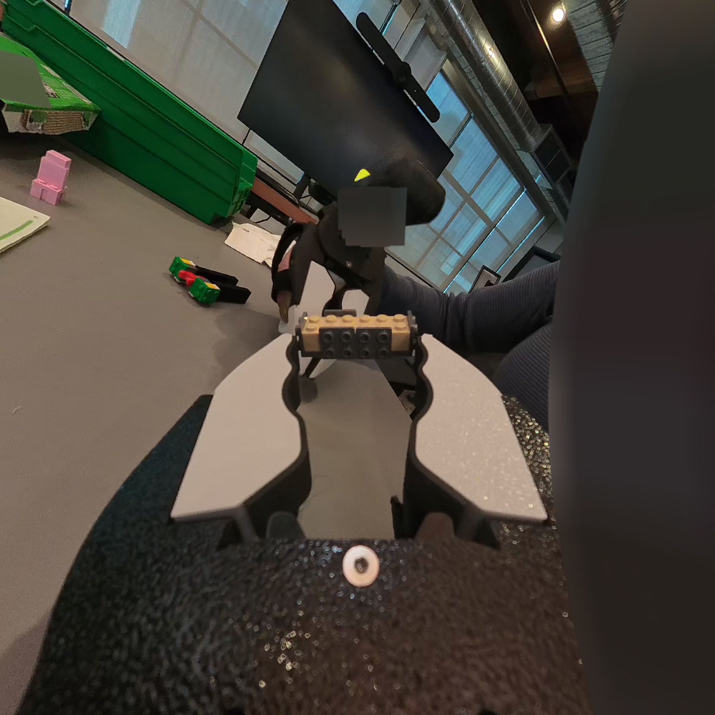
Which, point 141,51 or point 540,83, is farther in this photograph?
point 540,83

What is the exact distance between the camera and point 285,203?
29.03 inches

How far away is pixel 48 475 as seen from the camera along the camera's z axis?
115mm

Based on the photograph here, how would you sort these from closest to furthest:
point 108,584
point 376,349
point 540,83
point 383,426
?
point 108,584
point 376,349
point 383,426
point 540,83

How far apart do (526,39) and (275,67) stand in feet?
8.91

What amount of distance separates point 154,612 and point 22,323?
19.4 centimetres

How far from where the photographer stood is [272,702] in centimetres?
3.7

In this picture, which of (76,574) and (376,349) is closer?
(76,574)

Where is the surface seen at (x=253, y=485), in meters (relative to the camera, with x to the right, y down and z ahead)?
(-0.023, 0.028, 0.066)

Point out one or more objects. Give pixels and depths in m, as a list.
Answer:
- tan brick assembly [356,335]: 0.130 m
- grey tabletop [97,348]: 0.174 m

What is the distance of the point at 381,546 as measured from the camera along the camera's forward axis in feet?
0.17

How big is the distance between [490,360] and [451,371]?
37.9 centimetres

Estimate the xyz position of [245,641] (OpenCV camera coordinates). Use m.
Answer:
(-0.016, 0.039, 0.042)

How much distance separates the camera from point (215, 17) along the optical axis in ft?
9.15

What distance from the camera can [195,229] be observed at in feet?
1.46

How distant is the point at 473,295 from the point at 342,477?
351 mm

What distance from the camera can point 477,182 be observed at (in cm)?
446.5

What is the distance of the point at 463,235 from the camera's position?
490.7cm
